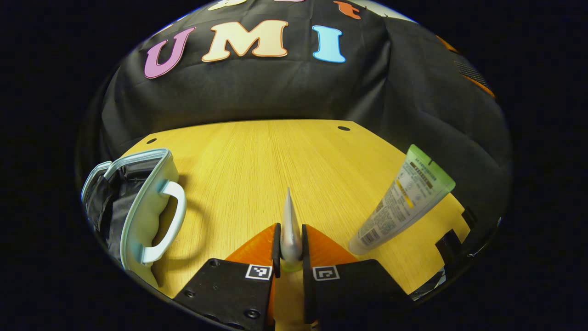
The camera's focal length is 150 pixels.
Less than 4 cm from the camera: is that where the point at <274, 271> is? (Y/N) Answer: N
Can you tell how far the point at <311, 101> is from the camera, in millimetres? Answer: 587 mm
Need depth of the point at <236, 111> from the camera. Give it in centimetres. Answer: 54.8 cm
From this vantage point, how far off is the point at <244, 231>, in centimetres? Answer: 17.6 cm
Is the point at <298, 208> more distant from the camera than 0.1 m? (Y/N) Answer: Y
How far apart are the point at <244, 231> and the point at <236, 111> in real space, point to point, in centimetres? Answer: 54.9 cm
